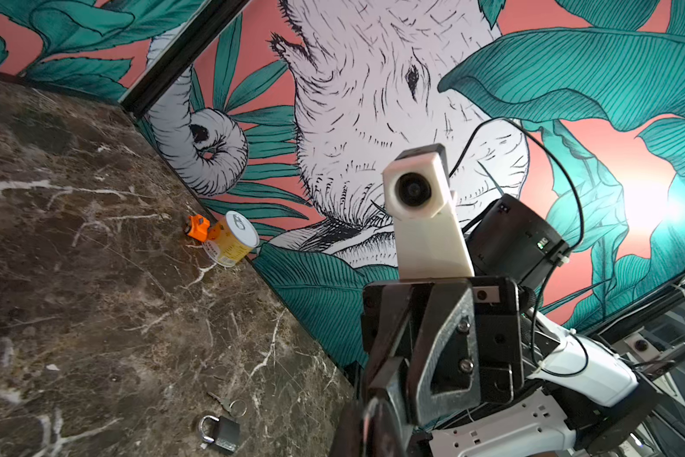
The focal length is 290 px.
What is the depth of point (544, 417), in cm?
39.8
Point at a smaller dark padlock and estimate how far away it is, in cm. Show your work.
Position in the image: (225, 437)
Endpoints: (198, 421), (238, 441)
Span in the image = sqrt((238 - 198)^2 + (441 - 421)^2) = 45 px
Actual span ≈ 5.1 cm
Depth = focal length * actual span / span in the image = 290 * 5.1 / 45 = 32.9 cm
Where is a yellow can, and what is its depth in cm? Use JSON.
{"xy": [233, 236], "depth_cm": 50.2}
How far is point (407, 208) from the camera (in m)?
0.17
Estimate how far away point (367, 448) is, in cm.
7.5
